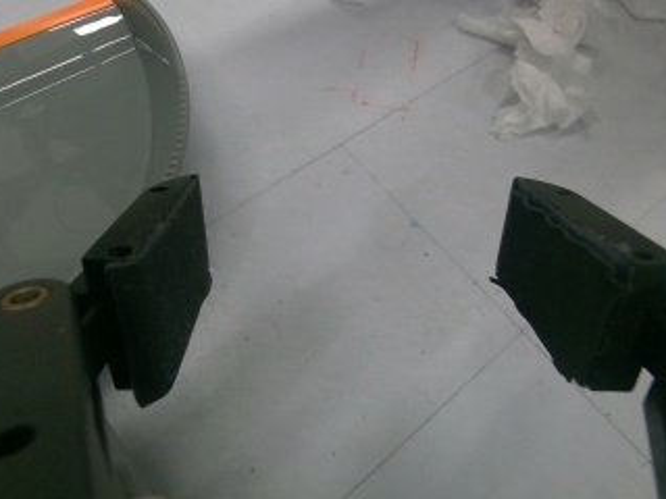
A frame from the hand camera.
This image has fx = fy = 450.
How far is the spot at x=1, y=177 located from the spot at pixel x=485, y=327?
17.4 centimeters
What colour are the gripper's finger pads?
Black
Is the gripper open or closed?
Open
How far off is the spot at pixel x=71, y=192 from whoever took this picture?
15.5 centimeters
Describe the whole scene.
Two gripper fingers reach over a pale surface marked with thin straight lines and a few faint reddish marks. At the upper left is part of a shiny grey object with a curved, ridged rim and an orange edge. Some crumpled white material, like tissue or thin plastic, lies at the upper right.
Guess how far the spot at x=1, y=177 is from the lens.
15.6 centimeters
